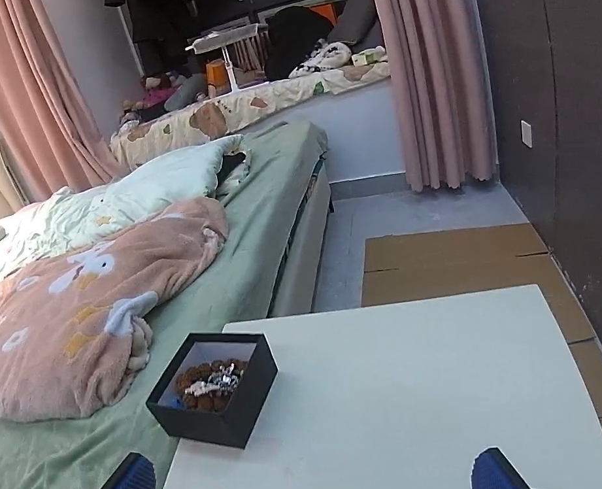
depth of the surface at (x=316, y=119): 6.3 ft
depth of the surface at (x=399, y=204): 6.1 ft
bed pixel: (x=253, y=255)
depth reading for the small black box: 1.2 ft
low white table in frame: YES
